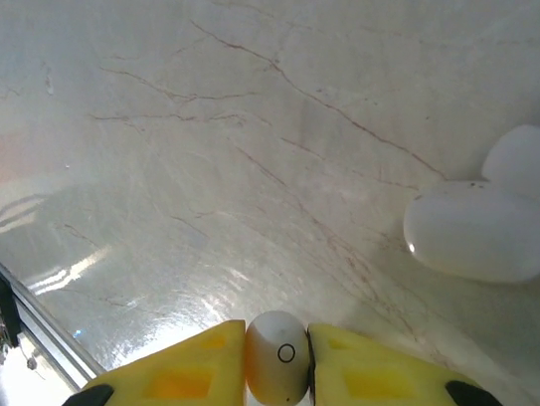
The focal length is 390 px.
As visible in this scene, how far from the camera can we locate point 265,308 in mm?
113

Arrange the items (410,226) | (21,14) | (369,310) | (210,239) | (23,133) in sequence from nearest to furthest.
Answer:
(410,226) < (369,310) < (210,239) < (21,14) < (23,133)

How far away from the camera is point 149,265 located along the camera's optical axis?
0.15m

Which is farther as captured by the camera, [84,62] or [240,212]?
[84,62]

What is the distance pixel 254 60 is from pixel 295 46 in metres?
0.01

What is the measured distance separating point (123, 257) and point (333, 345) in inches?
4.47

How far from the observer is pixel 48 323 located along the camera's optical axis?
0.28 m

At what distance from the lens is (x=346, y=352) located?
0.245 ft

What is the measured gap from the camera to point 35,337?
1.073 feet

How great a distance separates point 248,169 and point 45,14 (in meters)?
0.11

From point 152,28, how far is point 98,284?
13.4 centimetres

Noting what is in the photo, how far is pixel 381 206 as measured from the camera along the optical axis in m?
0.08

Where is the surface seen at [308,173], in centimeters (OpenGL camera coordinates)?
(0.9, 0.7, -8.8)

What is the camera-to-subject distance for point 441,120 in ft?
0.22

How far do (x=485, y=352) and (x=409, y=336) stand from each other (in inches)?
0.59

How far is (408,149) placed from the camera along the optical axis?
7.1 centimetres

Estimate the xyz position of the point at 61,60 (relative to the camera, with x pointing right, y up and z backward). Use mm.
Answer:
(-79, 54, -146)

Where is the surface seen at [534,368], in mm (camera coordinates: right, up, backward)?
(47, -29, -69)

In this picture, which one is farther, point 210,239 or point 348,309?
point 210,239

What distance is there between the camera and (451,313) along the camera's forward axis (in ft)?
0.25

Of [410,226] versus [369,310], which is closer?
[410,226]

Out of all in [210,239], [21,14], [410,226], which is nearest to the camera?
[410,226]

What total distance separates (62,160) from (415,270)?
0.16 m
